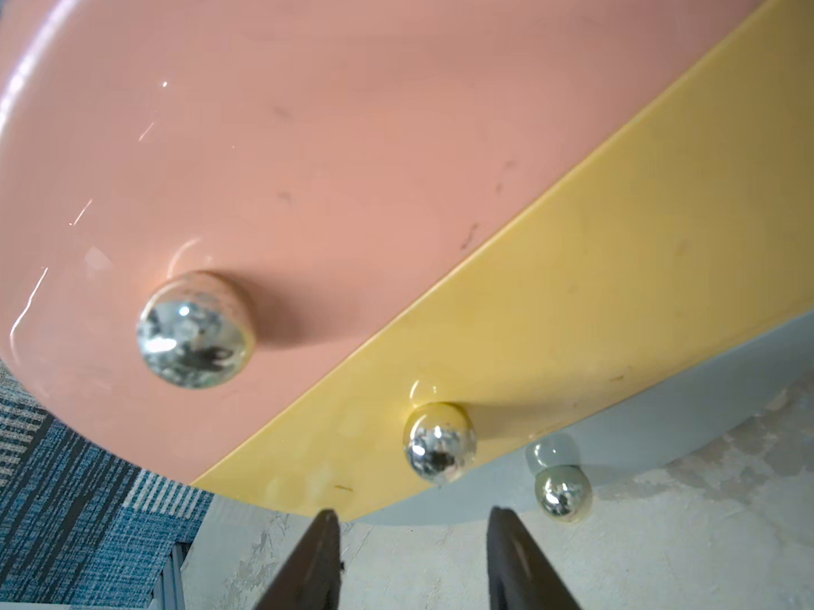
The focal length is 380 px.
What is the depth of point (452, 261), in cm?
7.1
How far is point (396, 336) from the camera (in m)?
0.084
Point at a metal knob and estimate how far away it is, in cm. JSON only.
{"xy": [440, 438], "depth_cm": 9.7}
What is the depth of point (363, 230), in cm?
6.7
